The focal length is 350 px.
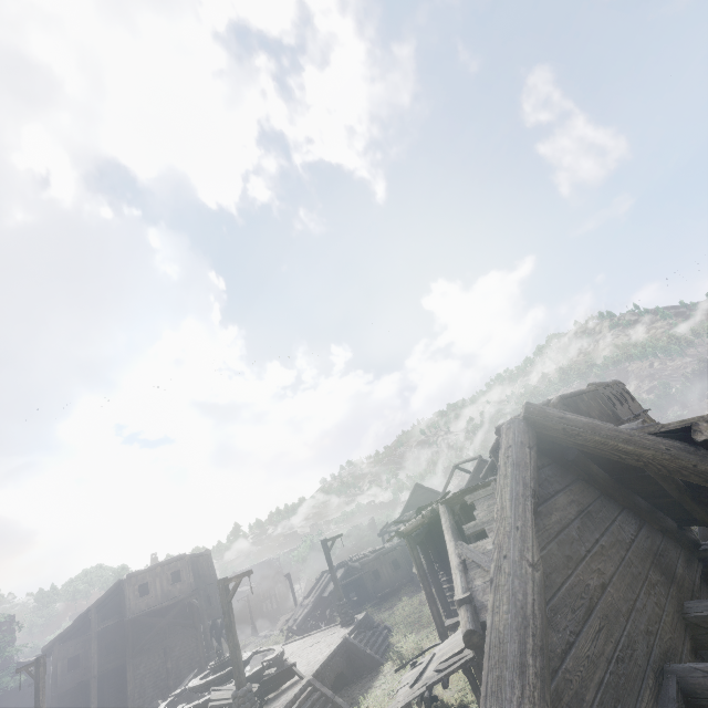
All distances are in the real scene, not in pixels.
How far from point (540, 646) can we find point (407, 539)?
1487 cm

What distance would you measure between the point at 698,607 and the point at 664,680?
1.81 m

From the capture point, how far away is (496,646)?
2.73 meters

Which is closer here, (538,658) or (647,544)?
(538,658)

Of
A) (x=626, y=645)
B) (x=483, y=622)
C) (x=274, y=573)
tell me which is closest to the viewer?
(x=626, y=645)

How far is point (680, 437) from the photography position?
455cm

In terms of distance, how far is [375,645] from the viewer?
62.8 ft

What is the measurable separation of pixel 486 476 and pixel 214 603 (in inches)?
1061

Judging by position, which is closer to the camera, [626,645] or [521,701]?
[521,701]

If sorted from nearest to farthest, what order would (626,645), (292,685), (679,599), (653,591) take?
1. (626,645)
2. (653,591)
3. (679,599)
4. (292,685)

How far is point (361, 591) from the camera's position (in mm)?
32719

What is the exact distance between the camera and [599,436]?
181 inches

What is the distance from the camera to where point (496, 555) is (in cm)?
341

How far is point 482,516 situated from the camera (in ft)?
45.9

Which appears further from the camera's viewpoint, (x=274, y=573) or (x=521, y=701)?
(x=274, y=573)

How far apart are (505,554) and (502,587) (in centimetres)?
31

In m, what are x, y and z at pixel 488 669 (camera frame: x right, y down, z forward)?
(1.01, 2.37, 2.65)

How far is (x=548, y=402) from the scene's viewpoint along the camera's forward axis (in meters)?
24.1

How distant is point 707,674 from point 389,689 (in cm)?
1540

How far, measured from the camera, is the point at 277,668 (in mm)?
17141

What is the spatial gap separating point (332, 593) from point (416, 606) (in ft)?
33.7

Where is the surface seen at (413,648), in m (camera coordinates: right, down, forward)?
(2.86, 14.26, 17.12)

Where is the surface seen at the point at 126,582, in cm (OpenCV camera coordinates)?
(-1811, 1820, 2820)
